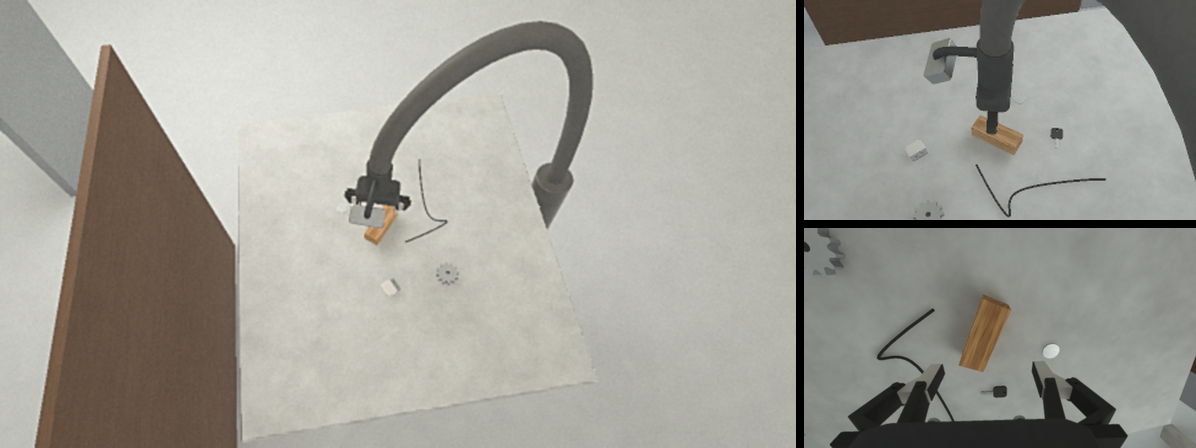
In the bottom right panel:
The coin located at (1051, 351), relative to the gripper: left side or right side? right
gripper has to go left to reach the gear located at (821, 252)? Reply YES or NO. YES
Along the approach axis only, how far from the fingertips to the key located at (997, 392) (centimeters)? 8.1
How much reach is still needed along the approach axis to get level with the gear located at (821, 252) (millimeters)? 68
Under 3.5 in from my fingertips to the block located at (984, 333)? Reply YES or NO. YES
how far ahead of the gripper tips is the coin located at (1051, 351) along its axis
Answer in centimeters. 8.9
